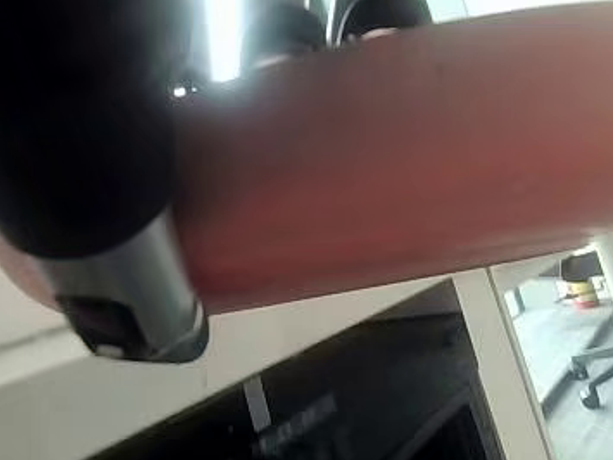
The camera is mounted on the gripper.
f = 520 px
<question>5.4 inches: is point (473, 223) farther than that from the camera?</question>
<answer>No</answer>
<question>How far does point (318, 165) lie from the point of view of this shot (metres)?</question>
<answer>Its depth is about 0.083 metres.</answer>
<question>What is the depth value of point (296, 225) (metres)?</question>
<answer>0.086 metres from the camera.</answer>
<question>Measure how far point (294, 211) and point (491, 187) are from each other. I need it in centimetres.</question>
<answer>3.0 centimetres or so.</answer>
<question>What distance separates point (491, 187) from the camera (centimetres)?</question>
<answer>About 8.7 centimetres.</answer>
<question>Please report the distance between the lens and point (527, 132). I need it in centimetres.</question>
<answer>Its depth is about 8.4 centimetres.</answer>
